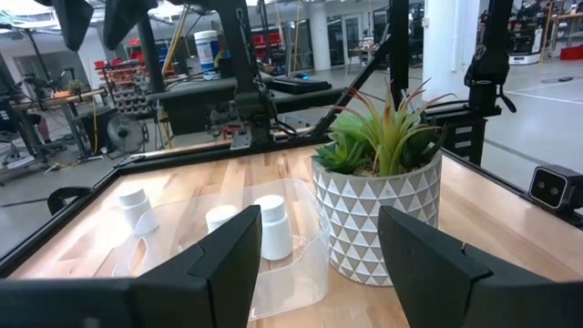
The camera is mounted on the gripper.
point (425, 165) depth (from camera) = 0.289 meters
point (301, 249) distance from lens = 0.390 meters
depth of point (401, 311) = 0.290 meters
farther of point (503, 220) and point (255, 272) = point (503, 220)
viewer distance to point (129, 222) = 0.472 meters
